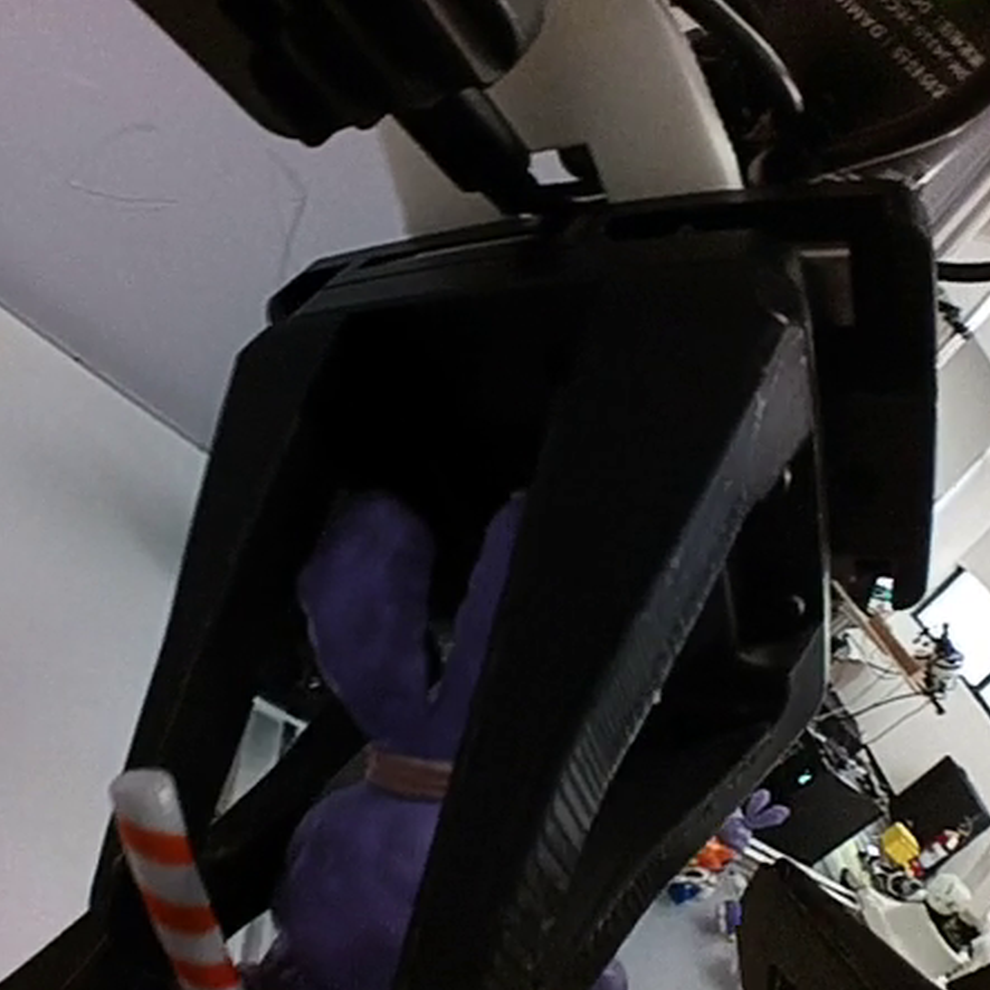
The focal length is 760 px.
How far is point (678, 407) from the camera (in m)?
0.063
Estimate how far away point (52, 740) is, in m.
0.322
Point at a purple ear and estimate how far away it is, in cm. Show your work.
Position in the image: (365, 582)
Edge pixels: (361, 726), (368, 496)
Apparent size = √((368 − 361)² + (726 − 496)²) = 230 px
Real size ≈ 2.6 cm
Depth = focal length × real size ÷ apparent size = 760 × 2.6 ÷ 230 = 8.6 cm
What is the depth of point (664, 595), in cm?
5.8
